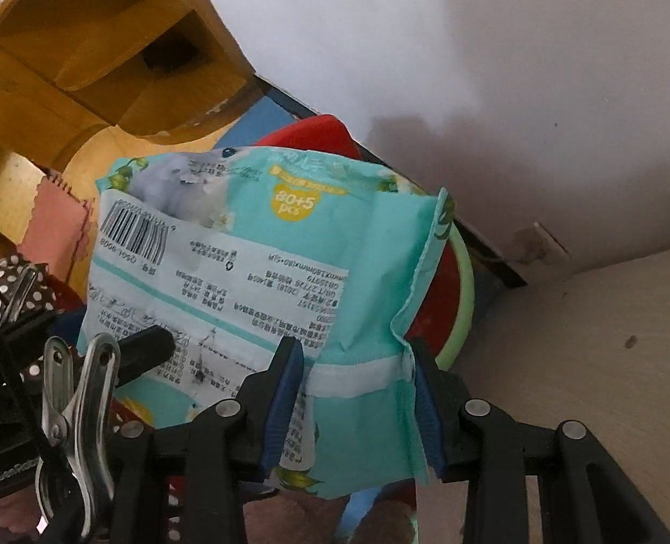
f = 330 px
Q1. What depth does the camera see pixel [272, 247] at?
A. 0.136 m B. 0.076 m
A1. A. 0.136 m

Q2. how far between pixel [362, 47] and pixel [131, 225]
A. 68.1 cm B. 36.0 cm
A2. B. 36.0 cm

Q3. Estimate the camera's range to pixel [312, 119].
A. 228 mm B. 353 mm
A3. B. 353 mm

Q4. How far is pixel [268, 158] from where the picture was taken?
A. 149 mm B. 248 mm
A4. A. 149 mm

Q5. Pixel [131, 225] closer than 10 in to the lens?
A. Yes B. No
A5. A. Yes

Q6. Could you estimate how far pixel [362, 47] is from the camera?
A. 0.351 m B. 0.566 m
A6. A. 0.351 m

